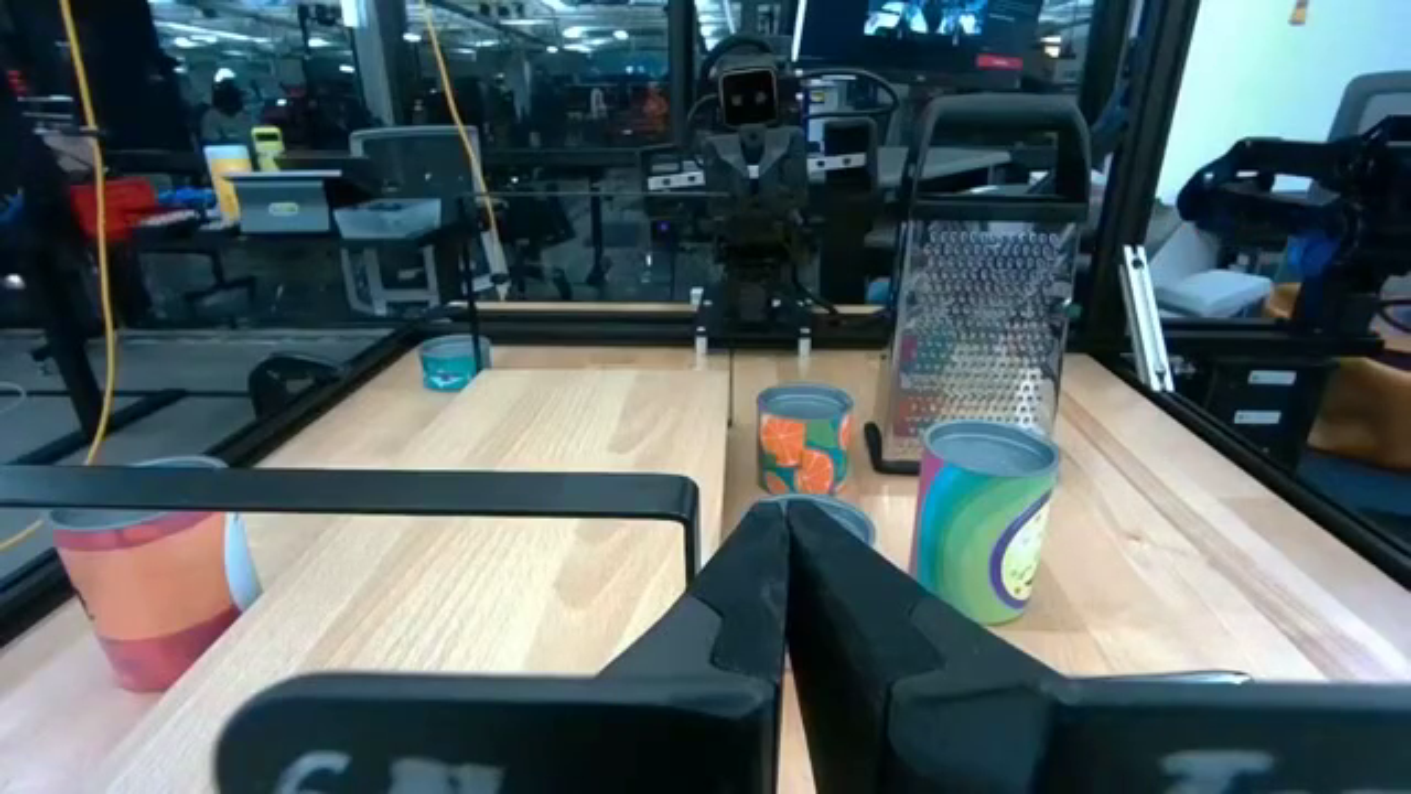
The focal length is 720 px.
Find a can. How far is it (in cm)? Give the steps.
Position in the image: (986, 462)
Endpoints: (916, 515), (1045, 529)
Apparent span = sqrt((1045 - 916)^2 + (529 - 515)^2) = 130 px
True span: about 5.9 cm
Distance = focal length * true span / apparent span = 720 * 5.9 / 130 = 32.7 cm
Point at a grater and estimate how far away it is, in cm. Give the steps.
Position in the image: (986, 245)
Endpoints: (893, 274), (1070, 298)
Apparent span = sqrt((1070 - 893)^2 + (298 - 274)^2) = 179 px
True span: about 11.3 cm
Distance = focal length * true span / apparent span = 720 * 11.3 / 179 = 45.5 cm
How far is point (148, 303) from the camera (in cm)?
357.6
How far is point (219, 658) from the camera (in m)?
0.271
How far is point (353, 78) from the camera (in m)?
2.999
